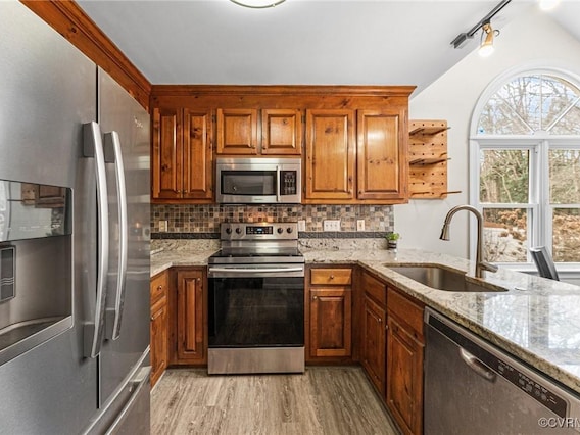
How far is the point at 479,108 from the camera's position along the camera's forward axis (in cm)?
343

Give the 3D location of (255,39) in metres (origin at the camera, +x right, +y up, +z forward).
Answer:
(-0.22, 1.15, 2.08)

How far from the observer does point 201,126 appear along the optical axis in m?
2.84

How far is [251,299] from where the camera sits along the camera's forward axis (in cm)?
248

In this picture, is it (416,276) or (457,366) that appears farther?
(416,276)

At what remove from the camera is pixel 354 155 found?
296cm

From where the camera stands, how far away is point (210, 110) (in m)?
2.86

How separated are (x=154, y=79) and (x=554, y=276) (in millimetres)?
3575

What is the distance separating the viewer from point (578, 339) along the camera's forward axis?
38.0 inches

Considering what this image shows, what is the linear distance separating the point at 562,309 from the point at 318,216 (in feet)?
6.98

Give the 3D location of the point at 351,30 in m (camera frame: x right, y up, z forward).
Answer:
(0.38, 1.16, 2.01)

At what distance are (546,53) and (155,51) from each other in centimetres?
394

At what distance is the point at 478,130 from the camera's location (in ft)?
11.4

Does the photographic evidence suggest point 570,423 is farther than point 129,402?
No

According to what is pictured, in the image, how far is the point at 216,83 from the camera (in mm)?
2767

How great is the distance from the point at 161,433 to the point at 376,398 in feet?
4.49

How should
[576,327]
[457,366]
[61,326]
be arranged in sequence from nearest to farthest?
[61,326] → [576,327] → [457,366]

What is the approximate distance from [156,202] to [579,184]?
4.42 meters

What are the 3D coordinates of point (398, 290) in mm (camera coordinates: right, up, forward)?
(611, -412, 1857)

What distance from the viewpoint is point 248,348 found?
2.50 m

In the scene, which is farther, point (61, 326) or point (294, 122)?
point (294, 122)

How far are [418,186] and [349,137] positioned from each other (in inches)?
37.0

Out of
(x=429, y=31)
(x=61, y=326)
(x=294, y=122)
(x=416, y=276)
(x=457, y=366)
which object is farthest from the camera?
(x=294, y=122)
